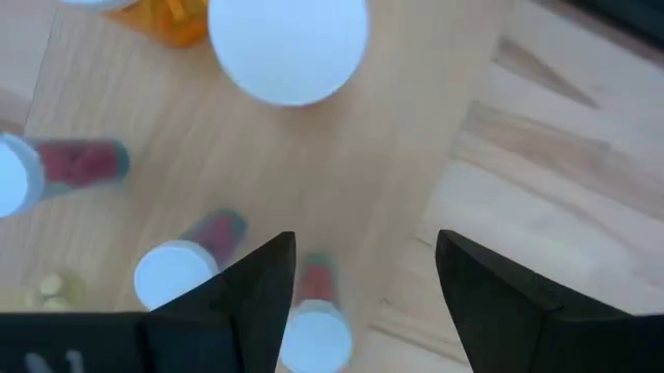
Input: Find the depth of the spot at pixel x=187, y=41. Use cm. A rough figure will do.
Output: 16 cm
Input: Determine whether the spot at pixel x=431, y=83 or the spot at pixel x=495, y=266 is closer to the camera.
Output: The spot at pixel x=495, y=266
Input: Compared with the spot at pixel x=415, y=270, is the spot at pixel x=239, y=285 closer to the camera?
Output: Yes
Input: How far does the camera sit from the spot at pixel x=527, y=289? Use cm. A rough figure will do.
Output: 7 cm
Input: For this image, is the spot at pixel x=336, y=30 less than 6 cm away from the camera?
Output: No
Input: If you stretched a string from the spot at pixel x=187, y=41 straight to the spot at pixel x=415, y=270, how long would it be? Use cm. A rough figure will do.
Output: 19 cm
